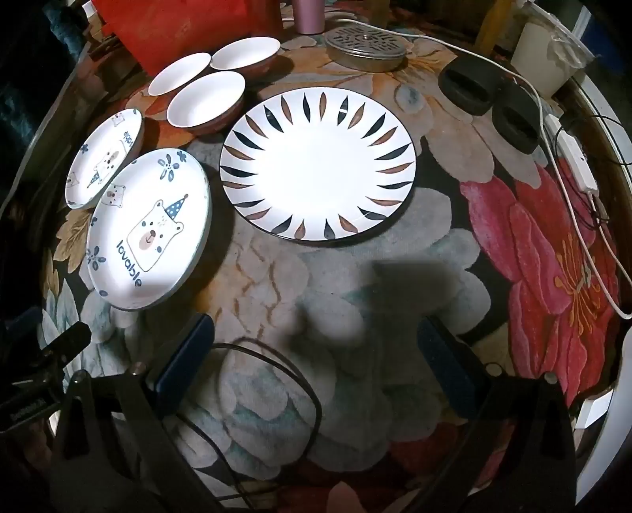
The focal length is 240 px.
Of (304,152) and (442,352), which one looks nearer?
(442,352)

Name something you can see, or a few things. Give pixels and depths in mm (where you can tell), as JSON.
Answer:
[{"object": "black cable", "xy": [318, 408]}, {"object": "round perforated metal tin", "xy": [365, 45], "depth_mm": 268}, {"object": "leaf-rimmed plate", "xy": [318, 168], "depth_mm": 244}, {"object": "white bucket", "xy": [547, 53]}, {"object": "bowls", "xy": [205, 99], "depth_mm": 262}]

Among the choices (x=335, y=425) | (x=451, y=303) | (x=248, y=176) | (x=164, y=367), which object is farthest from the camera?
(x=248, y=176)

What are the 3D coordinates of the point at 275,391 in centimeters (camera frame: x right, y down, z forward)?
(-3.2, 12.5, 19.0)

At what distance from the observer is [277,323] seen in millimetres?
208

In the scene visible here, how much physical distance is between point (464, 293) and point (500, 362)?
95mm

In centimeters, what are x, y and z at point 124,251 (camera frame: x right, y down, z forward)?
(-22.0, -0.1, 22.4)

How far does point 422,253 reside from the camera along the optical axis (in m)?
0.218

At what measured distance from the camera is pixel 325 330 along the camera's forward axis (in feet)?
0.671

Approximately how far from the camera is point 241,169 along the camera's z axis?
0.774 feet

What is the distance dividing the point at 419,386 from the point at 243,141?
308 mm

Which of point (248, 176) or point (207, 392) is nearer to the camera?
point (207, 392)

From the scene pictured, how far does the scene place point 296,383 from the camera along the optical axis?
19.2 centimetres

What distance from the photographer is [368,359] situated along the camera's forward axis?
0.195 m

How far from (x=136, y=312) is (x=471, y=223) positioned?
38.3cm

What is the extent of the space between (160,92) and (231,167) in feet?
0.757

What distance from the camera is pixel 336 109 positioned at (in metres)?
0.255

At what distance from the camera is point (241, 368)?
0.646ft
